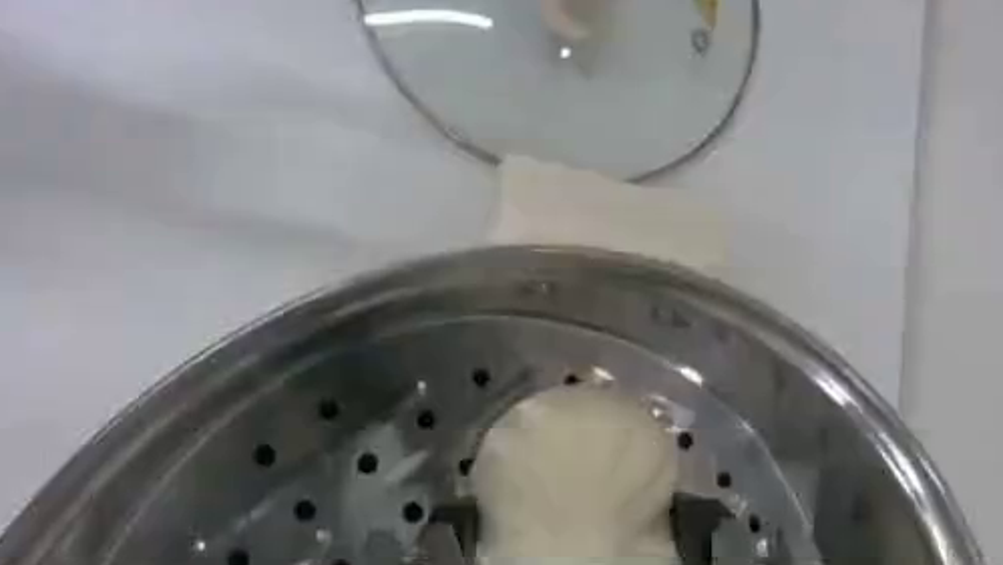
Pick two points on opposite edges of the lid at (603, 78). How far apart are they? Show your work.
Actual span ≈ 24.2 cm
Opposite edges: (392, 78), (746, 78)
Apparent span = 746 - 392 = 354 px
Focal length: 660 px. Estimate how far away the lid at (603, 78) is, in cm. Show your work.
Distance = focal length × actual span / apparent span = 660 × 24.2 / 354 = 45.1 cm
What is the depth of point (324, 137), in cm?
37.9
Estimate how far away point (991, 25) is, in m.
0.54
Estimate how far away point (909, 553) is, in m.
0.21
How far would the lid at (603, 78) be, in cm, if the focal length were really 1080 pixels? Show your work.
Distance = focal length × actual span / apparent span = 1080 × 24.2 / 354 = 73.8 cm
